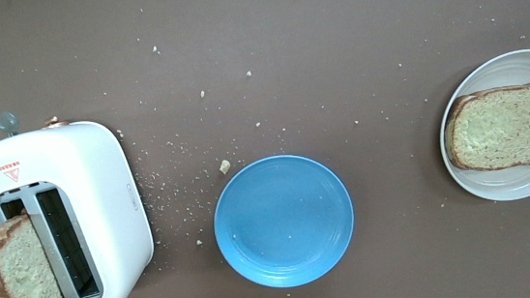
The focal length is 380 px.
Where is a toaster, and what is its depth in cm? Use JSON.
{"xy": [62, 172], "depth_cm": 38.2}
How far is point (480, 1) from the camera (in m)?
0.479
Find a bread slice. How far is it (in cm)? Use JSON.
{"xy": [21, 286], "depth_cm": 36.0}
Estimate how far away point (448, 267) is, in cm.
56.9
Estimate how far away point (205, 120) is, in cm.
52.3
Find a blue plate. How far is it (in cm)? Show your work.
Location: (283, 219)
Edge pixels: (215, 221), (353, 221)
Size in pixels = 353 - 215 = 138 px
Physical size: about 19.7 cm
Depth = focal length * physical size / size in pixels = 380 * 19.7 / 138 = 54.2 cm
